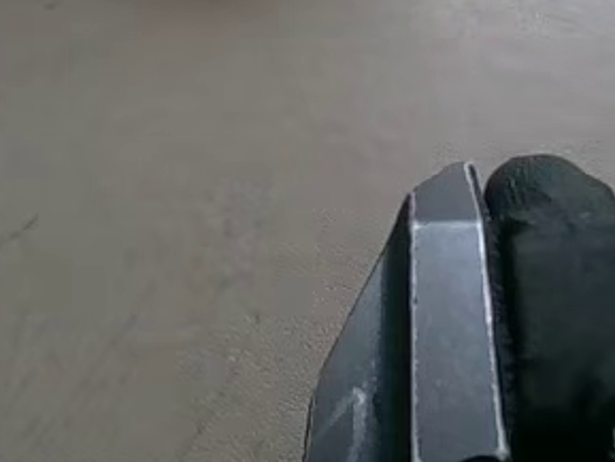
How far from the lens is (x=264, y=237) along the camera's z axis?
13.4cm

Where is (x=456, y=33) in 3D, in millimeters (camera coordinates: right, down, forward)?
(29, -38, 158)

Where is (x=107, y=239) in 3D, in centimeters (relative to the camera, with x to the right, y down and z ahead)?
(-3.1, 0.1, 13.9)

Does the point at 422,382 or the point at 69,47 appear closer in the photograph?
the point at 422,382

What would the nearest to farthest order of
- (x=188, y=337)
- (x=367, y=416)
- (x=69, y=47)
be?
(x=367, y=416)
(x=188, y=337)
(x=69, y=47)

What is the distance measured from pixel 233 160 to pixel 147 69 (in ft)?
0.105

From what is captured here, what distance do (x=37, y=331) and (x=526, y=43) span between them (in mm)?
98

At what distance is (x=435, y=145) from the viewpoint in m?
0.141

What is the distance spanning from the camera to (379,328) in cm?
6.9

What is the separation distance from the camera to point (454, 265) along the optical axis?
7.1 centimetres

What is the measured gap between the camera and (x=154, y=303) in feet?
0.426

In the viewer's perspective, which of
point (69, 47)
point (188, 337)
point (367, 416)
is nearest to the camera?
point (367, 416)

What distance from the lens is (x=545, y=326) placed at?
6.5 centimetres

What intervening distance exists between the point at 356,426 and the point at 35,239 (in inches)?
3.63

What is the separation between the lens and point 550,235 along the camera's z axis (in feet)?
0.239

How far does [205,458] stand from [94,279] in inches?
1.41

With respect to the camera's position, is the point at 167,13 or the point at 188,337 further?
the point at 167,13

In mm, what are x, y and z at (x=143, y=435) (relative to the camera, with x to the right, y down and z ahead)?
(-21, 27, 117)

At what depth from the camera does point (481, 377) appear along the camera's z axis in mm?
62

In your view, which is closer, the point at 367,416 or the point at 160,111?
the point at 367,416

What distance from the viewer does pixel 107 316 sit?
13.0cm

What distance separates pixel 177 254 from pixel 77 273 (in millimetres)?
16

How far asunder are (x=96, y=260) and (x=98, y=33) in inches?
2.28
